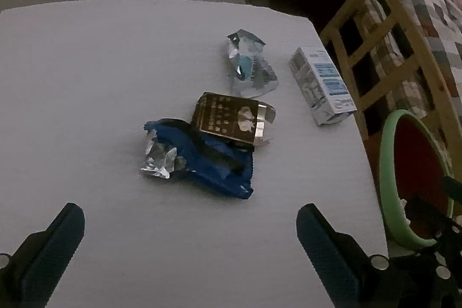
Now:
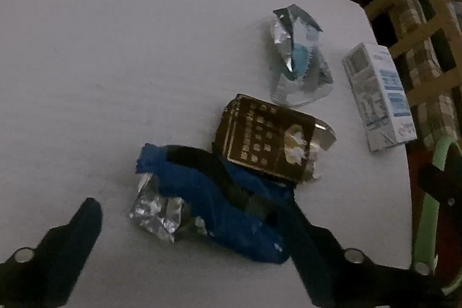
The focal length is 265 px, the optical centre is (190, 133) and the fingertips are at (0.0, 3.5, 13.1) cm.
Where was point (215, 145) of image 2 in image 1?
[192, 122]
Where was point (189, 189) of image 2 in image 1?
[177, 143]
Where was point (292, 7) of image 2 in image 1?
[240, 31]
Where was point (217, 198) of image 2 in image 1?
[195, 153]
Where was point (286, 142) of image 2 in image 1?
[239, 118]
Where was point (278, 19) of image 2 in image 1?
[231, 41]
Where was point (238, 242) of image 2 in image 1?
[214, 183]
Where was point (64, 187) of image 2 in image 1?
[94, 161]
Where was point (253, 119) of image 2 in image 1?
[215, 106]
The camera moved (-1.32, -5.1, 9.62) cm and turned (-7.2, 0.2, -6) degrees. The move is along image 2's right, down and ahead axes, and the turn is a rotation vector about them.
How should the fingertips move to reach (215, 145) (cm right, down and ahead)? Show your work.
In image 1: (192, 122)
Lens distortion: small
Without the rotation = (192, 122) rotated by (7.2, -0.2, 6) degrees = (194, 89)
Parallax in y = 89 − 145 = -56 px
Pixels from centre = 89 − 133 = -44 px
Depth = (focal length × move down − pixels from centre × move ahead) ÷ parallax = (265 × (-5.1) − (-44) × 9.62) ÷ (-56) = (-1351.5 − (-423.28)) ÷ (-56) = -928.22 ÷ (-56) = 16.6 cm
Right of the camera = (x − centre x) × depth ÷ focal length = (215 − 190) × 16.6 ÷ 265 = 1.6 cm
Down from the camera = (y − centre y) × depth ÷ focal length = (145 − 133) × 16.6 ÷ 265 = 0.8 cm
Offset = (right, down, depth) − fingertips = (1.6, 0.8, 16.6) − (0.0, 3.5, 13.1) = (1.6, -2.7, 3.5) cm
Between the fingers? no
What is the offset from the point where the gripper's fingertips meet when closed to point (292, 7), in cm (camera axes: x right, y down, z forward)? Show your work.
In image 1: (240, 31)
Lens distortion: too large to triangulate
Depth by eye ≈ 20.6 cm
Right of the camera ≈ 9.2 cm
Down from the camera ≈ -11.4 cm
Offset = (right, down, depth) − fingertips = (9.2, -11.4, 20.6) − (0.0, 3.5, 13.1) = (9.2, -14.9, 7.5) cm
Between the fingers? no
